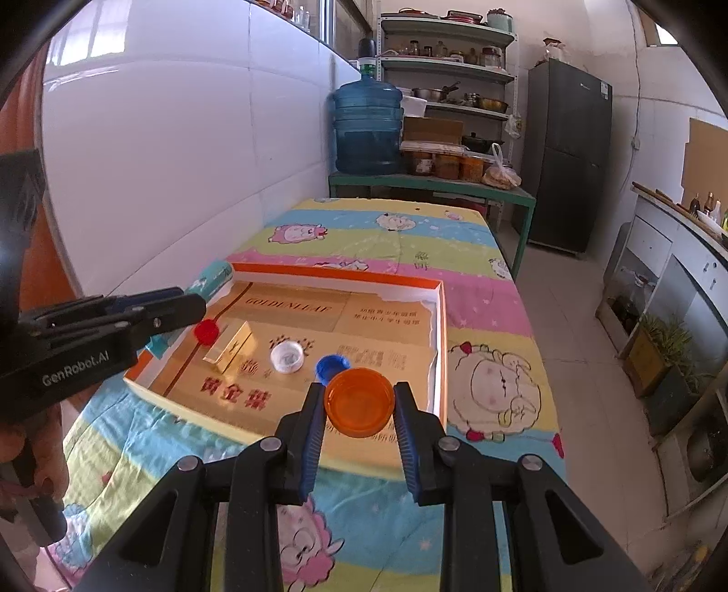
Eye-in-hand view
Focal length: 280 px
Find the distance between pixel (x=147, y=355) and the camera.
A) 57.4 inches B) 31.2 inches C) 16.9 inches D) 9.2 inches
D
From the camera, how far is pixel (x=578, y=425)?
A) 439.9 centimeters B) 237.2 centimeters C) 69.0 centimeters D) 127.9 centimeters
C
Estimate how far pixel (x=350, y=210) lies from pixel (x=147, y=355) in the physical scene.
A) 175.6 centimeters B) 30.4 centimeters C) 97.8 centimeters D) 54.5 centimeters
D
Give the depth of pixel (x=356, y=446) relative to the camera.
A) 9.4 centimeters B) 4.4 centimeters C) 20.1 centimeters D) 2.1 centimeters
C
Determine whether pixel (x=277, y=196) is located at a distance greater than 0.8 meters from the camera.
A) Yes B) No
B
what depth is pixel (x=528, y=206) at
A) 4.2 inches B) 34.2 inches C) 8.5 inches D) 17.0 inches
B
